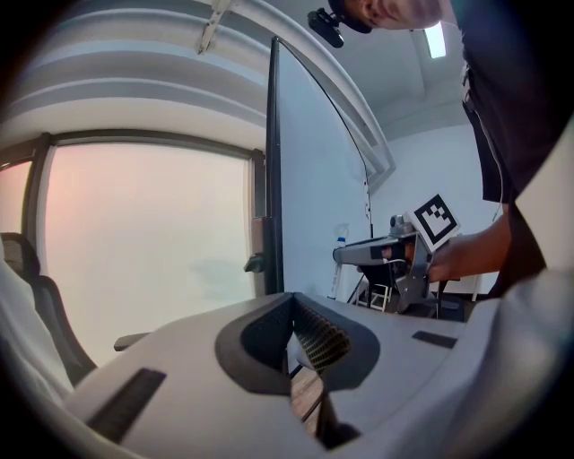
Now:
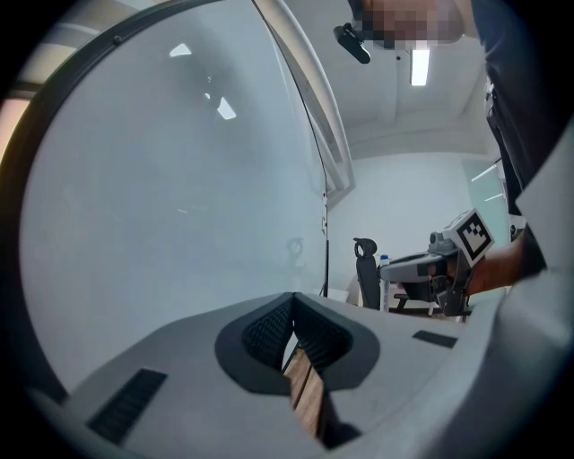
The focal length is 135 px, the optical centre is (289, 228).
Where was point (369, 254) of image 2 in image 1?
hidden
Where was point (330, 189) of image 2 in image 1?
[371, 173]
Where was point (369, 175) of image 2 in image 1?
[407, 154]
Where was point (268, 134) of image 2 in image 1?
[328, 159]
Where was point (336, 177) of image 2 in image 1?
[375, 160]
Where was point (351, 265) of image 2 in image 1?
hidden
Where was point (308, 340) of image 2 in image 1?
on the gripper
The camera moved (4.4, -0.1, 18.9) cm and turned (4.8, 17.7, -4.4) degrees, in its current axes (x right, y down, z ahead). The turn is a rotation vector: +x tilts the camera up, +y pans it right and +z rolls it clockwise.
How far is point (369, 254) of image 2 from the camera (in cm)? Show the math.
In image 1: hidden, so can't triangulate
Estimated depth: about 92.5 cm
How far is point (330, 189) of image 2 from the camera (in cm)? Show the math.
In image 1: (371, 173)
Lens distortion: too large to triangulate
Estimated depth: about 219.6 cm
